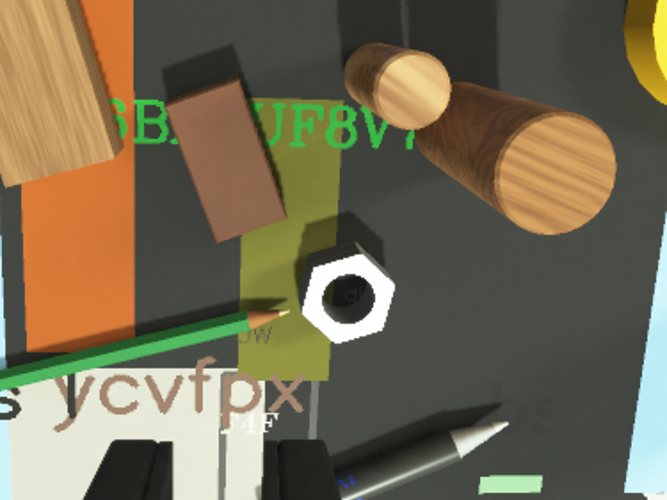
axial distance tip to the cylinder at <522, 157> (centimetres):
7.3
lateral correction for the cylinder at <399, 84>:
right
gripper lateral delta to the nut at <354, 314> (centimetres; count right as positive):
4.4
